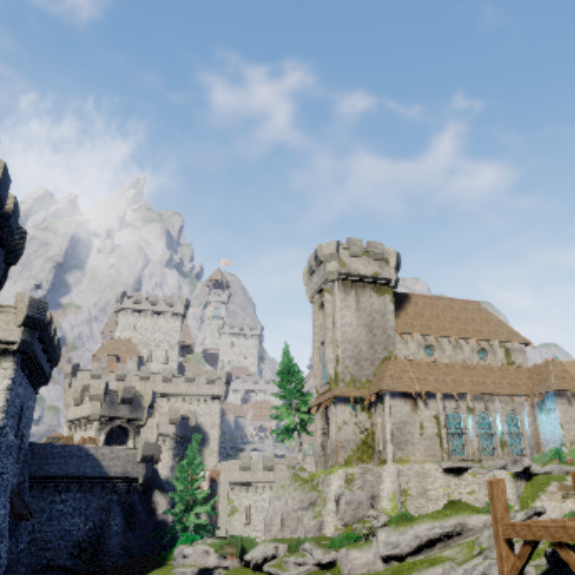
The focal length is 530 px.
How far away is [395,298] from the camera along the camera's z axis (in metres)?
53.3

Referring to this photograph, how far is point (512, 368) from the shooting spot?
49.3 metres

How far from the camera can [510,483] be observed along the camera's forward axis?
37.4m

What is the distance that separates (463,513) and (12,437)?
2586cm

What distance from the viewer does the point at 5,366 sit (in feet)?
108

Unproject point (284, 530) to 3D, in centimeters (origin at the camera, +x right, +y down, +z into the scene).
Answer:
(14, 2008, 4475)

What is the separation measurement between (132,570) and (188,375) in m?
34.1

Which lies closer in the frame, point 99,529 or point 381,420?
point 381,420

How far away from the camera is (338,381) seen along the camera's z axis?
46053 millimetres

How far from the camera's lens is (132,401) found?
57.7 metres

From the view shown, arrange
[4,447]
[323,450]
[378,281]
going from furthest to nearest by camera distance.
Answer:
1. [378,281]
2. [323,450]
3. [4,447]

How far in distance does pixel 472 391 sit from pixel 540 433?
24.8 ft

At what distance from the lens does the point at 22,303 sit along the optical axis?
111 ft

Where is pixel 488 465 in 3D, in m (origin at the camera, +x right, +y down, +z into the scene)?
(15.63, 13.67, 39.57)

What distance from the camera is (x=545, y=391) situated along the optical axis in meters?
44.7

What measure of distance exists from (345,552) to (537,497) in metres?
15.3

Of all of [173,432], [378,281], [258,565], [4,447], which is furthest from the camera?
[173,432]

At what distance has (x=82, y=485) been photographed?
4802 cm

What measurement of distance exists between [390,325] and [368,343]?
3.04m

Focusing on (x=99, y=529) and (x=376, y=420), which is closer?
(x=376, y=420)

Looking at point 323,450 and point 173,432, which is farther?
point 173,432

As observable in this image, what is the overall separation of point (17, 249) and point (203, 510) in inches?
1216

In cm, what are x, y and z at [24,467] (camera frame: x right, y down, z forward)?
(-1747, 1221, 3896)
